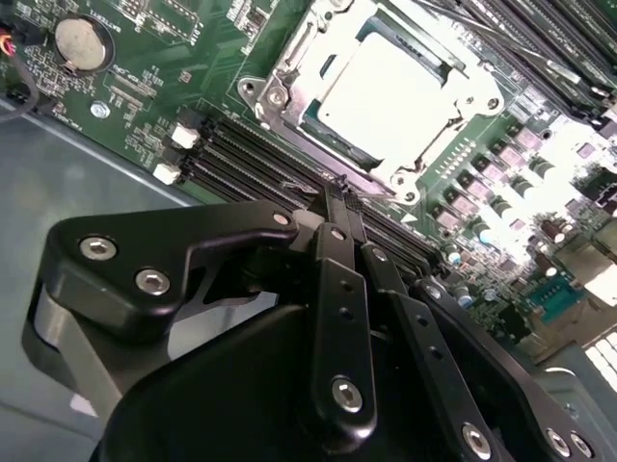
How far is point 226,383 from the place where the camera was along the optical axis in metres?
0.07

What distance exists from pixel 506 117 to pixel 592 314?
0.383 ft

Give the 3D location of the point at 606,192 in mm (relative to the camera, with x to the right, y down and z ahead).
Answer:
(143, -17, 180)

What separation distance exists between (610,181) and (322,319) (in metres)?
0.18

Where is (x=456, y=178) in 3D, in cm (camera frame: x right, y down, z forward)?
(7.4, -2.5, 18.9)

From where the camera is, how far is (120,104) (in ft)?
0.57

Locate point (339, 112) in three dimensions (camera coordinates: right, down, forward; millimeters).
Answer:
(14, -50, 165)

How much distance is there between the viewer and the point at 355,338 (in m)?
0.08

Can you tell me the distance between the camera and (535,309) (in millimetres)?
225

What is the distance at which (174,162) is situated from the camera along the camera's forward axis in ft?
0.55

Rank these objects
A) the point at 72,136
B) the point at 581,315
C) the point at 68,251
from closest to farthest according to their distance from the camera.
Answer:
the point at 68,251 → the point at 72,136 → the point at 581,315

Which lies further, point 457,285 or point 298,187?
point 457,285

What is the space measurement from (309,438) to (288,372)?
0.01 meters

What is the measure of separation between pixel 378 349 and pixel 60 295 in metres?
0.07

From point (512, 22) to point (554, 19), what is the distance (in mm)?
17

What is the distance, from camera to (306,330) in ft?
0.27

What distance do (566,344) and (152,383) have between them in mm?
222

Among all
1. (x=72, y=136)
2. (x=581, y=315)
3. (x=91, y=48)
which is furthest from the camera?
(x=581, y=315)

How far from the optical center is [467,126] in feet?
0.57

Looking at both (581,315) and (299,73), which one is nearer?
(299,73)

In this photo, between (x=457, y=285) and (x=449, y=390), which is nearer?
(x=449, y=390)

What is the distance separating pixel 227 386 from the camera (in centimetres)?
6.5

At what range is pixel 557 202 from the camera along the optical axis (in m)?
0.19
